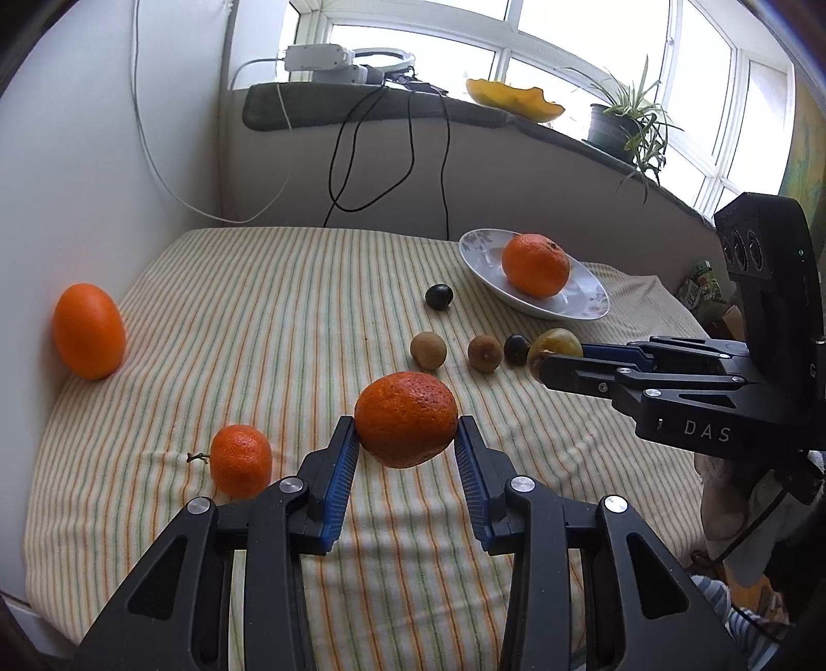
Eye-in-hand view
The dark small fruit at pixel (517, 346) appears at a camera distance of 9 in.
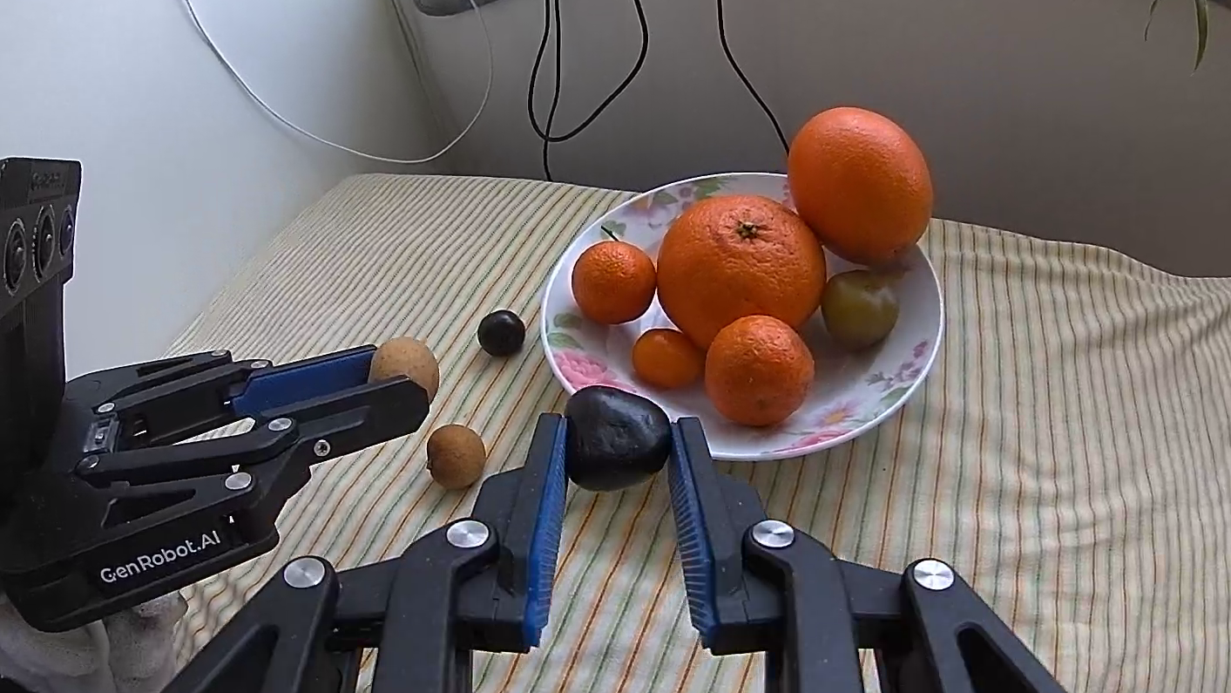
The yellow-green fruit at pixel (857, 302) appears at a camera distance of 8 in.
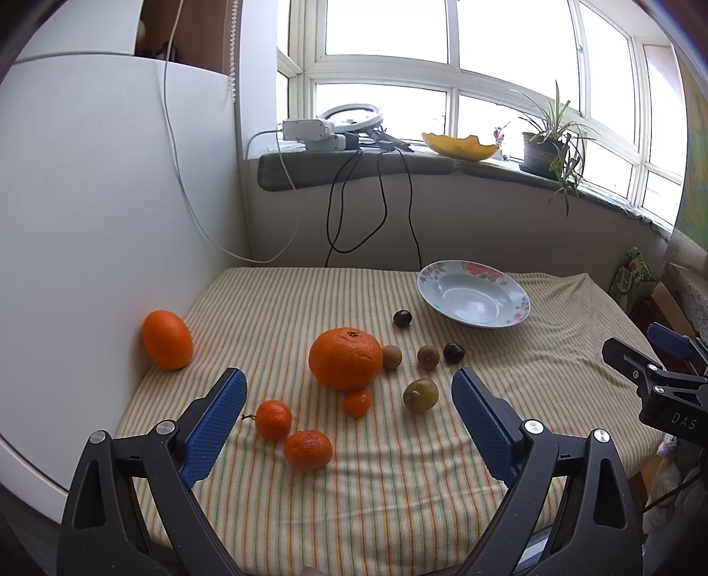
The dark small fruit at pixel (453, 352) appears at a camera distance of 11 in.
